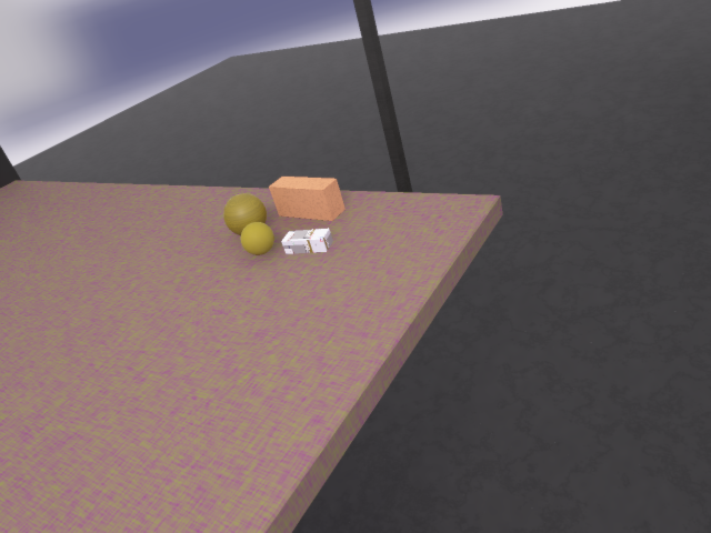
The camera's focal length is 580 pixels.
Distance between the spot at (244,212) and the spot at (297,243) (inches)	4 inches
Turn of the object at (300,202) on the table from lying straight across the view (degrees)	34 deg
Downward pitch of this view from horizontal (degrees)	31 deg
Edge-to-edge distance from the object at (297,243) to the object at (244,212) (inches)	2 inches
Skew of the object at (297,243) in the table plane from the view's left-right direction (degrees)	18 deg
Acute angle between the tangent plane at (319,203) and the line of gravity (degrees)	0 deg
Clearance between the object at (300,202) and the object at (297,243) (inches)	2 inches
